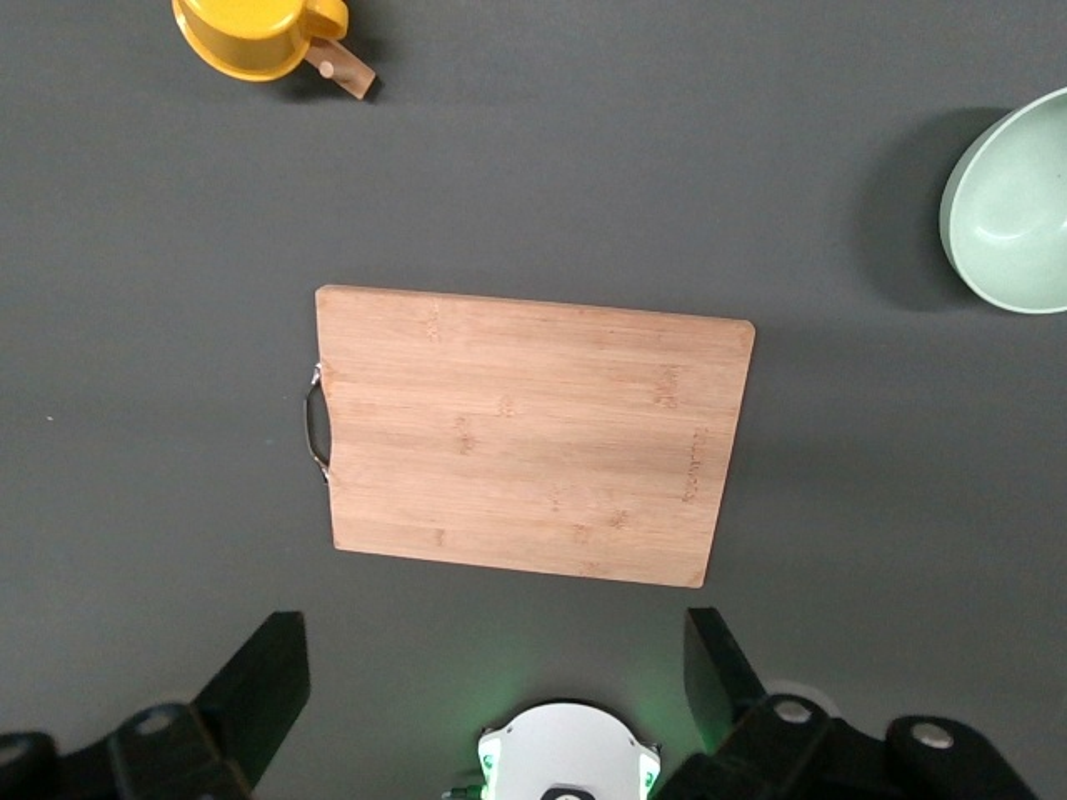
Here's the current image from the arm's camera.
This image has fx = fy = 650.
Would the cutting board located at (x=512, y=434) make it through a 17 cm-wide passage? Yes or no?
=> No.
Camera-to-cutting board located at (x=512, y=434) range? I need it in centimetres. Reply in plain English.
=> The estimated depth of the cutting board located at (x=512, y=434) from the camera is 52.0 cm.
